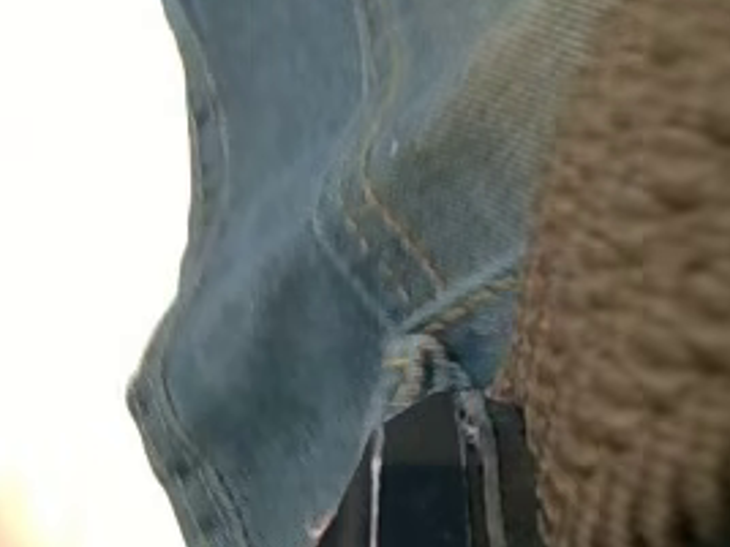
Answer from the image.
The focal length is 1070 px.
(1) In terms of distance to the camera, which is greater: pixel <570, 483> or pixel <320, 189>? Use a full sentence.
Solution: In this photo, of pixel <570, 483> and pixel <320, 189>, the more distant one is pixel <320, 189>.
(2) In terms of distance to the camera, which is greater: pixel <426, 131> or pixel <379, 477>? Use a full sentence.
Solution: In this photo, of pixel <426, 131> and pixel <379, 477>, the more distant one is pixel <426, 131>.
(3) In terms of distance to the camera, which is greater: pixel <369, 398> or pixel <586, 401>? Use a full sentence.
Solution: In this photo, of pixel <369, 398> and pixel <586, 401>, the more distant one is pixel <369, 398>.
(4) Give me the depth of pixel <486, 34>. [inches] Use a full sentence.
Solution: Along the camera's viewing axis, pixel <486, 34> is 6.8 in out.
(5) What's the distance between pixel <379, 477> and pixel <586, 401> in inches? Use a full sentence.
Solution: The Euclidean distance from pixel <379, 477> to pixel <586, 401> measures 0.6 in.
